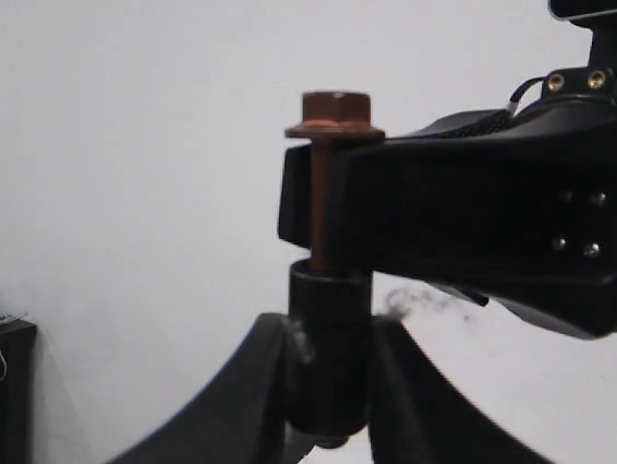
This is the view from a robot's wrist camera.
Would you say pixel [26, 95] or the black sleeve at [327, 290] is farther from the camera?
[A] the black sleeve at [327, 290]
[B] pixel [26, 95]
[B]
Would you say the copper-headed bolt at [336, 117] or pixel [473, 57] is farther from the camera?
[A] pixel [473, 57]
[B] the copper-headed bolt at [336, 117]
[A]
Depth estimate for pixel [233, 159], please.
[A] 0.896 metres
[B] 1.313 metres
[A]
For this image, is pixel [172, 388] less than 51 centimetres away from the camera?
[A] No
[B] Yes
[A]
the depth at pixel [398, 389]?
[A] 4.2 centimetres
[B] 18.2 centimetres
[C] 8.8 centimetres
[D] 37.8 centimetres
[C]
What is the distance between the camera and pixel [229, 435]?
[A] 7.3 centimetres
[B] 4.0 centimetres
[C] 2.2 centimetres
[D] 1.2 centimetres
[A]
